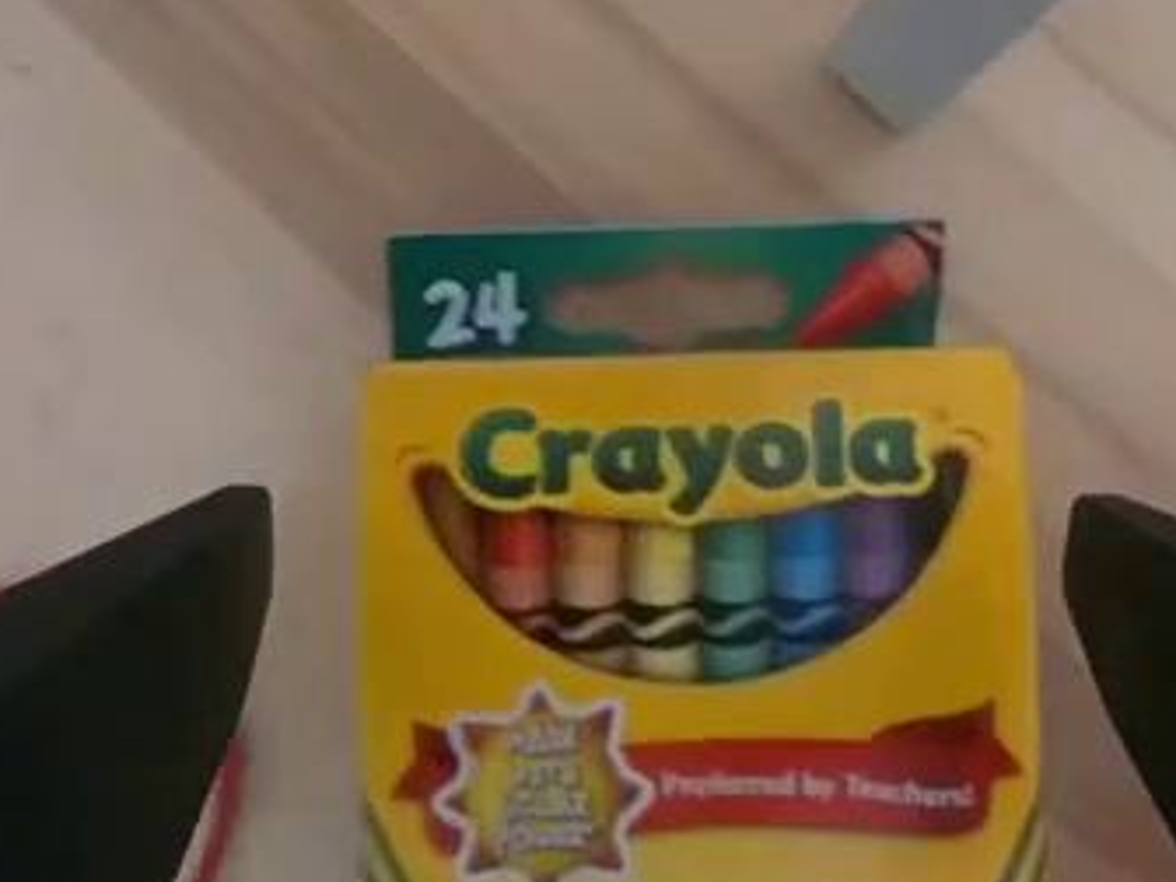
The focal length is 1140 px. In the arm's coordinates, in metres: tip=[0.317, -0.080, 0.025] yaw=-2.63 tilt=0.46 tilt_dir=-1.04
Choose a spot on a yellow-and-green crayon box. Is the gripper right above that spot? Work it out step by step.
Yellow-and-green crayon box: pixel (705, 733)
Going straight down, the gripper lands at: (686, 526)
Error right in the image ≈ 0.002 m
Error up in the image ≈ -0.021 m
Image right, in the arm's axes = (cos(yaw), sin(yaw)) = (cos(-2.63), sin(-2.63)) = (-0.872, -0.490)
Image up, in the arm's axes = (-sin(yaw), cos(yaw)) = (0.490, -0.872)
Move = error right × image right + error up × image up = 0.002 × (-0.872, -0.490) + (-0.021) × (0.490, -0.872) = (-0.012, 0.017) m
Goal = tip + move = (0.317, -0.080) + (-0.012, 0.017) = (0.305, -0.063) m
Length of the move = √((-0.012)² + 0.017²) = 0.021 m
Lined up (within 0.02 m)? 0.021 ≥ 0.02, so no
